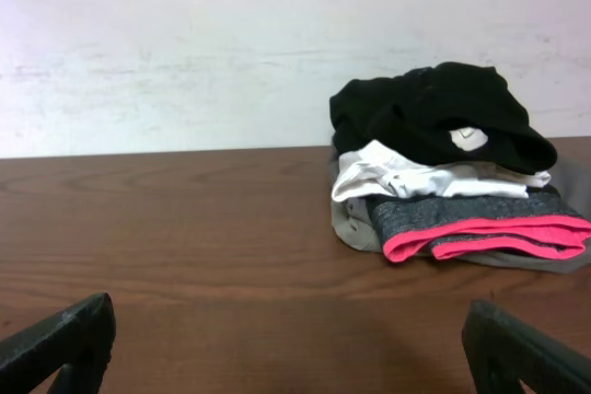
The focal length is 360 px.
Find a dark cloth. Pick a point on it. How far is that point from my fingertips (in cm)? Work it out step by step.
Where the fingertips would meet: at (288, 325), depth ≈ 9.5 cm
Dark cloth: at (421, 92), depth ≈ 39.8 cm
Forward = object depth − fingertip depth = 39.8 − 9.5 = 30.3 cm
Right of the fingertips ≈ 15.0 cm
Down from the fingertips ≈ -15.1 cm
Total distance = √(forward² + right² + down²) = √(30.3² + 15.0² + (-15.1)²) = 37.0 cm
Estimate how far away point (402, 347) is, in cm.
27.2
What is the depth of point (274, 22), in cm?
52.0
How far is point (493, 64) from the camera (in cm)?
54.5
